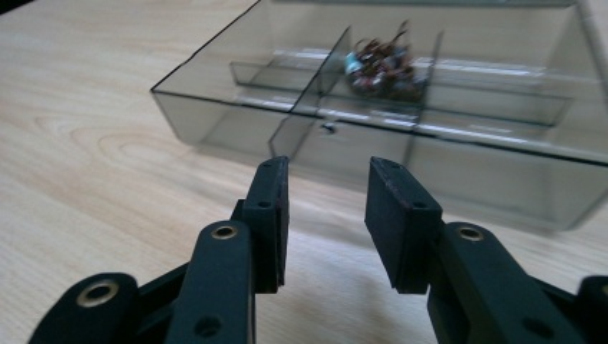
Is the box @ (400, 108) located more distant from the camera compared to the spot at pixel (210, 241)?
yes
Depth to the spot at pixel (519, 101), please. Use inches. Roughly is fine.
Depth: 7 in.
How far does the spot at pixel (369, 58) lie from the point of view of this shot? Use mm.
196 mm or so.
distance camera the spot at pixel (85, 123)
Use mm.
223 mm, roughly.
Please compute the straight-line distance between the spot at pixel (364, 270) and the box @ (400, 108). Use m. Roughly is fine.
Around 0.10 m, point to point.
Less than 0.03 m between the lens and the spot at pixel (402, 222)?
no
